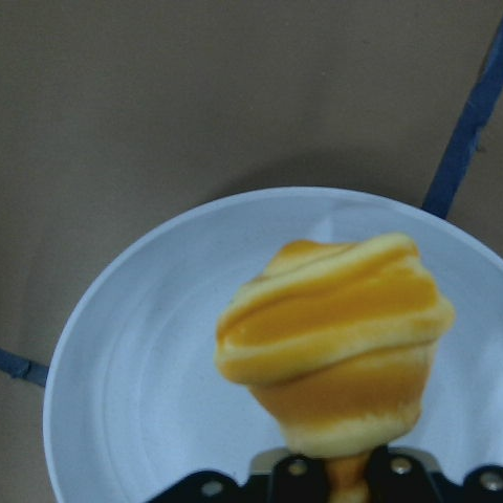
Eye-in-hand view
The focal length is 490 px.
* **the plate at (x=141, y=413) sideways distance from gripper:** Left by 3.0 inches
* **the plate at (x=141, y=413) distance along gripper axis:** 1.6 inches
